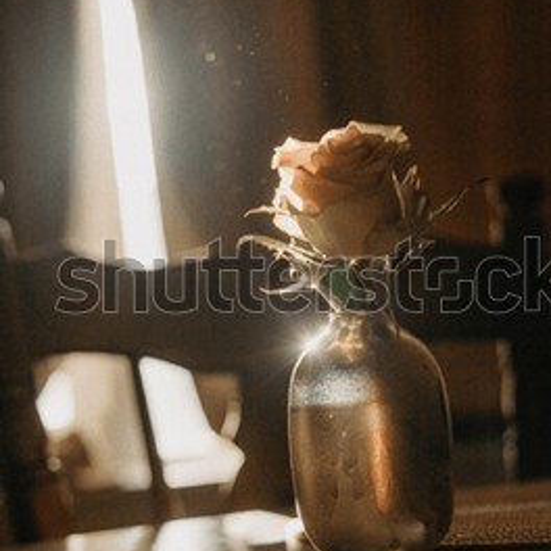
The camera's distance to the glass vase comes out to 93cm.
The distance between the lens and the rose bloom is 92cm.
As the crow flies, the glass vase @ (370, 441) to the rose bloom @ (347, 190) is 10cm.
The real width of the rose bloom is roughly 6cm.
